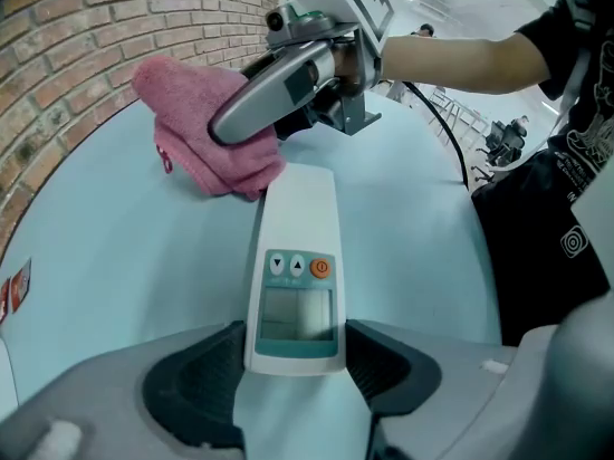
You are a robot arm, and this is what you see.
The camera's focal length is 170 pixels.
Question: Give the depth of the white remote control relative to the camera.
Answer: 4.0 in

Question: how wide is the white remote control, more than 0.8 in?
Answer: Yes

